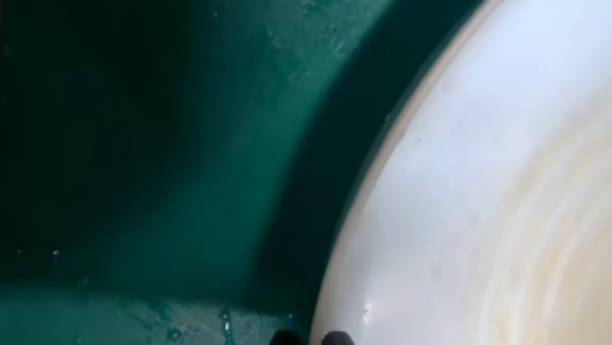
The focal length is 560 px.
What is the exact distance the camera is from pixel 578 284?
10.7 centimetres

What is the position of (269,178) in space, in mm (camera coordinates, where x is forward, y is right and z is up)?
(97, -6, -1)

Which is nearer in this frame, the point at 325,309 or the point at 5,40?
the point at 5,40

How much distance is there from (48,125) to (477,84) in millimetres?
69

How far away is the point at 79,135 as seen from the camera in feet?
0.290

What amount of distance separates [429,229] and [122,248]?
0.054m

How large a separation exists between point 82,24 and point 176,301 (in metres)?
0.050

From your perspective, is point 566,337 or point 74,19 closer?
point 74,19

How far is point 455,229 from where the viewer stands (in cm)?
9.9

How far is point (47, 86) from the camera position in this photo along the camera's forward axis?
85 mm

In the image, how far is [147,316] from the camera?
102 millimetres

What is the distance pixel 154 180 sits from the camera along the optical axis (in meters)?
0.093

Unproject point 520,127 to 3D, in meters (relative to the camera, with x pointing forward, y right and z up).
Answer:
(0.095, 0.037, 0.008)

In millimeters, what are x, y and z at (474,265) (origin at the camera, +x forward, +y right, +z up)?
(102, 31, -17)

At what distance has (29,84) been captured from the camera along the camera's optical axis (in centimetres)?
8.4

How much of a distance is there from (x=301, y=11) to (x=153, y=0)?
0.023 m

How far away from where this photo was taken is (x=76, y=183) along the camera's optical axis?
9.1cm

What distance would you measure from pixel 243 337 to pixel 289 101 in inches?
1.83

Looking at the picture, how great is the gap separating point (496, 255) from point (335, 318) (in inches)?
1.25

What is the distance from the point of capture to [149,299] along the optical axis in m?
0.100
